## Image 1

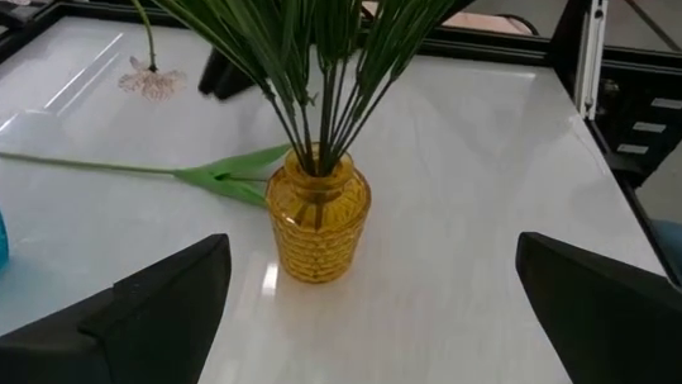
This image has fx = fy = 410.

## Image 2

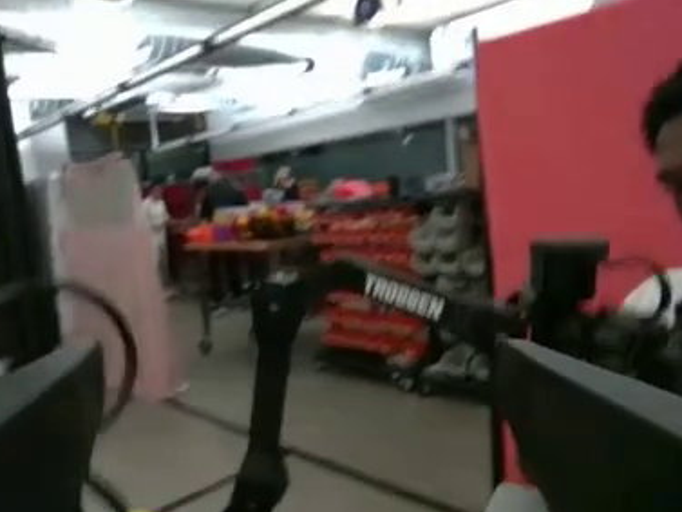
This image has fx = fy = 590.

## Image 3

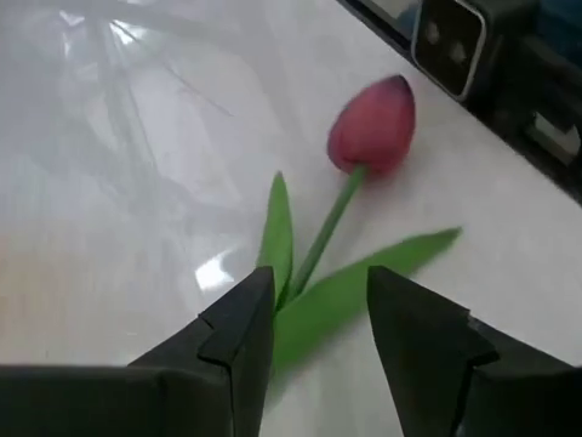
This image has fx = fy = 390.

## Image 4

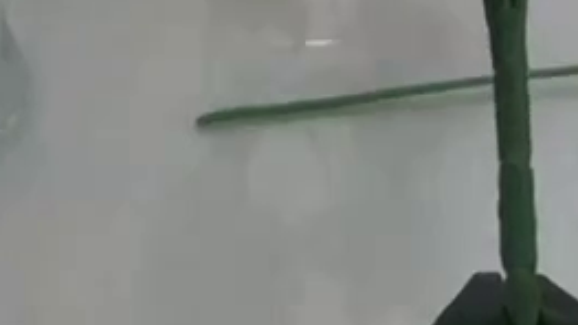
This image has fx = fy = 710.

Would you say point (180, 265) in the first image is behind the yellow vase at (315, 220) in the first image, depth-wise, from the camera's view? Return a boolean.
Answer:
False
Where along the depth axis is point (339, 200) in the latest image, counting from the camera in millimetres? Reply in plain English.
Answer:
Depth: 266 millimetres.
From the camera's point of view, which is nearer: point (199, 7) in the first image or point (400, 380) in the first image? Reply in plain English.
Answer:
Going with point (199, 7) in the first image.
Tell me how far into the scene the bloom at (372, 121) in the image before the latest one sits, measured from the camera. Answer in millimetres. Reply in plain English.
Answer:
165 millimetres, roughly.
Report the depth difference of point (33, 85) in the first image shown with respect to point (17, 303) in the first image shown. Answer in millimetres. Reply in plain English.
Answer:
187 millimetres farther.
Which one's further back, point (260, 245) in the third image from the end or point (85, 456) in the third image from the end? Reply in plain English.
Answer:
point (260, 245) in the third image from the end
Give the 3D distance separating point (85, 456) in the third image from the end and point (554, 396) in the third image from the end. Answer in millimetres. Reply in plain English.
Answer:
Estimated: 75 millimetres.
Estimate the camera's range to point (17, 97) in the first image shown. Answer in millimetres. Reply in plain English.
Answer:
460 millimetres, roughly.
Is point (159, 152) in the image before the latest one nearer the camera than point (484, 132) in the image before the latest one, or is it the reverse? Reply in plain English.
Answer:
It's point (484, 132) in the image before the latest one.
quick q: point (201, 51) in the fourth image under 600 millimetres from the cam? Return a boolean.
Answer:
True
